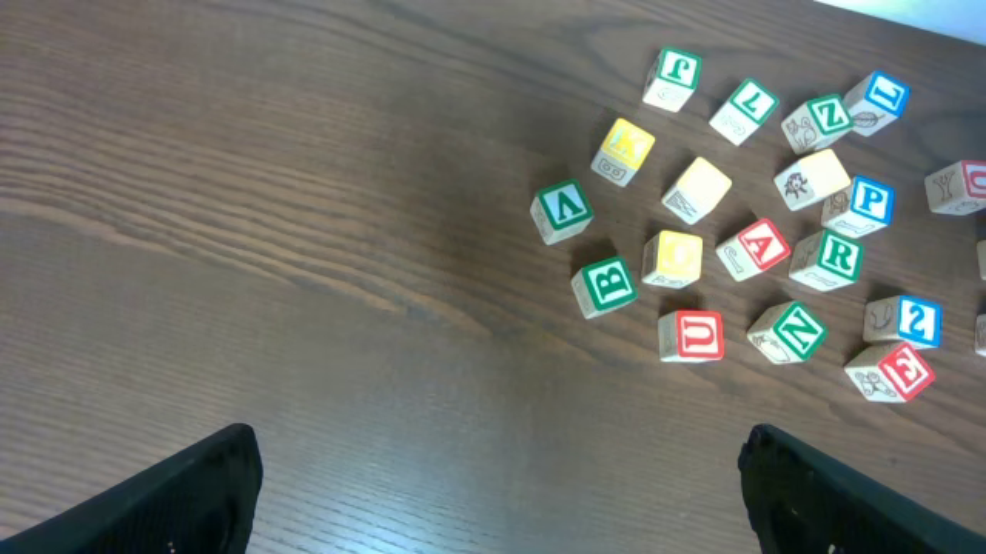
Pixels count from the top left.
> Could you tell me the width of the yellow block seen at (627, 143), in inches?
About 1 inch.
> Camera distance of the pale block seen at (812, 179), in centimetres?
That's 35 centimetres.
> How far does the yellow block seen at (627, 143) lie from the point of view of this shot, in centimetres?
That's 35 centimetres.
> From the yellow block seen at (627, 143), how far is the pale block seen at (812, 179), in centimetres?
14 centimetres
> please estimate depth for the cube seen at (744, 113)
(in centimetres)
36 centimetres or so.
